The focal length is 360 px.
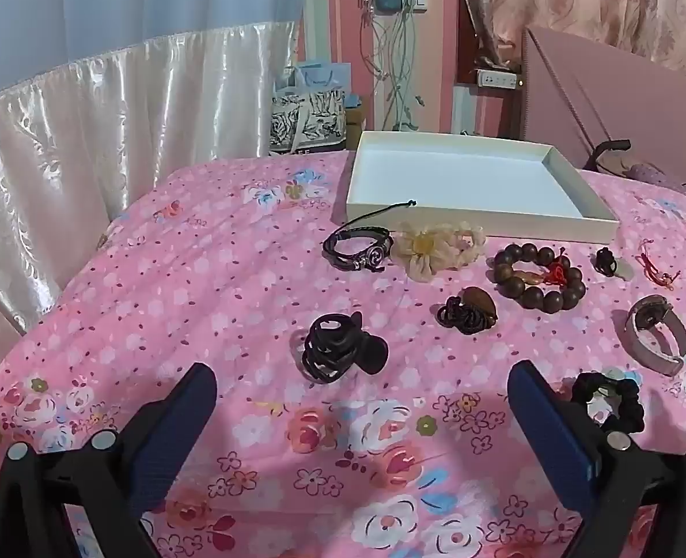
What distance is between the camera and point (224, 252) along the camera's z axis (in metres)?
0.346

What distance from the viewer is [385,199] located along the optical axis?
0.435m

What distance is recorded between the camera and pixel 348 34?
1.025 m

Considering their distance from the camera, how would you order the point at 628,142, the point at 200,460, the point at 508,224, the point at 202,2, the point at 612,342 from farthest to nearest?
the point at 628,142 > the point at 202,2 > the point at 508,224 > the point at 612,342 > the point at 200,460

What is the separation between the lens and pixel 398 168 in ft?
1.640

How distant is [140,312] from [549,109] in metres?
1.275

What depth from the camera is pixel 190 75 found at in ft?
1.648

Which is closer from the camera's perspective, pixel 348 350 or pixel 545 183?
pixel 348 350

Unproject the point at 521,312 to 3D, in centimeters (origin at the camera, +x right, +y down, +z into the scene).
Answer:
(15.4, 3.0, 28.2)

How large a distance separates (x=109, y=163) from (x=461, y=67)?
1144 millimetres

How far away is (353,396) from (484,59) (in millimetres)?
1256

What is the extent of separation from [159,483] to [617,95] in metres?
1.516

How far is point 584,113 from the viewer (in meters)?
0.952

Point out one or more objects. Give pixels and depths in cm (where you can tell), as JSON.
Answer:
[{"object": "black braided bracelet", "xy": [357, 250]}, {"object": "black scrunchie", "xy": [609, 399], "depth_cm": 20.3}, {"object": "satin drape", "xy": [44, 159]}, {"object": "wooden bead bracelet", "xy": [539, 277]}, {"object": "empty white tray", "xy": [585, 222], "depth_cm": 33.6}, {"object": "watch", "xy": [654, 332], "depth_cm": 24.3}]

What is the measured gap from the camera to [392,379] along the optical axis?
24.2 cm

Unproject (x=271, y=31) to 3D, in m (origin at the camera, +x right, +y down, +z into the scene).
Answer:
(-0.155, -0.508, 0.598)

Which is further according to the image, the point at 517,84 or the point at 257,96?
the point at 517,84

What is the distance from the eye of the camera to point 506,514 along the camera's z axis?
0.157 m
